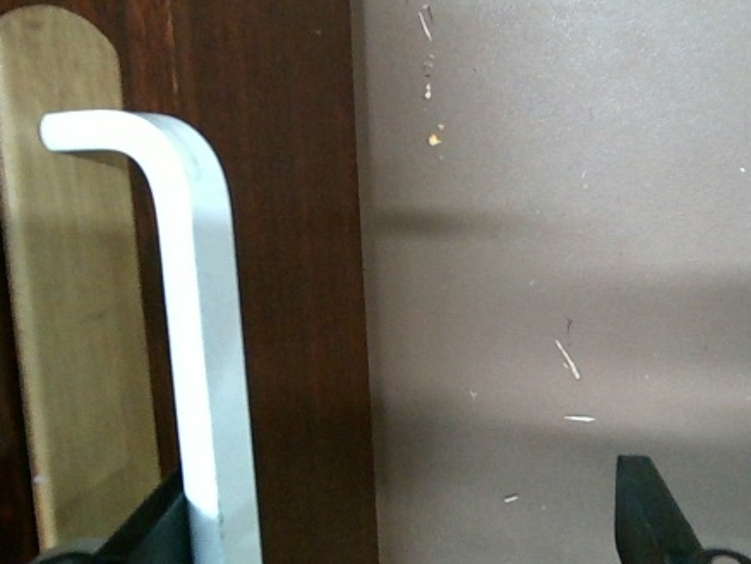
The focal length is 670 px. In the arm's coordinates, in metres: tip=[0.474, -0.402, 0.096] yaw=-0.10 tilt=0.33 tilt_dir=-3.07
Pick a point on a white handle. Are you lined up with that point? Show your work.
White handle: pixel (180, 168)
Going straight down, the gripper lands at: (523, 339)
Gap right in the picture ≈ -0.028 m
Gap up in the picture ≈ 0.079 m
Picture right, in the arm's axes = (cos(yaw), sin(yaw)) = (cos(-0.10), sin(-0.10)) = (0.995, -0.100)
Picture up, in the arm's axes = (-sin(yaw), cos(yaw)) = (0.100, 0.995)
Move = gap right * picture right + gap up * picture up = -0.028 * (0.995, -0.100) + 0.079 * (0.100, 0.995) = (-0.020, 0.081) m
Goal = tip + move = (0.474, -0.402) + (-0.020, 0.081) = (0.454, -0.321) m
Length of the move = sqrt((-0.020)^2 + 0.081^2) = 0.083 m
Lined up (within 0.02 m)? 0.083 >= 0.02, so no
